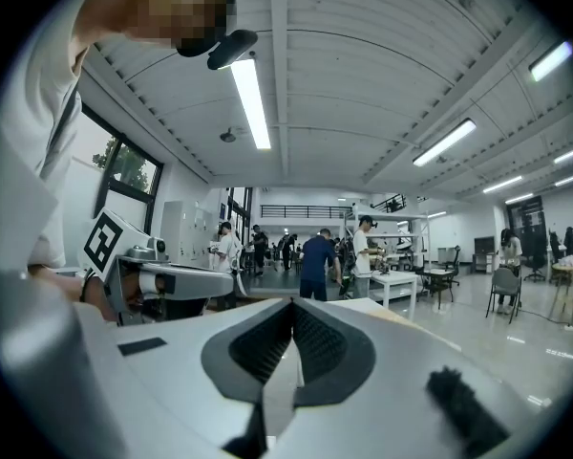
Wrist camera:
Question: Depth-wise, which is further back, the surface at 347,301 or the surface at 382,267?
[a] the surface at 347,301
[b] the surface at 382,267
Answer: b

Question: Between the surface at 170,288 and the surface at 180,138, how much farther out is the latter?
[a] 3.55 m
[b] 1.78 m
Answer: b

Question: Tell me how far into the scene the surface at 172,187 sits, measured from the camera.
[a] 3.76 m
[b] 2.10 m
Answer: b

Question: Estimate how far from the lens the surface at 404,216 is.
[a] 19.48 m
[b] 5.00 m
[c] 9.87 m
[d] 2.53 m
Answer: d

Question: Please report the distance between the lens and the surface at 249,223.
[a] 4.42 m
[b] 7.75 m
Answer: a

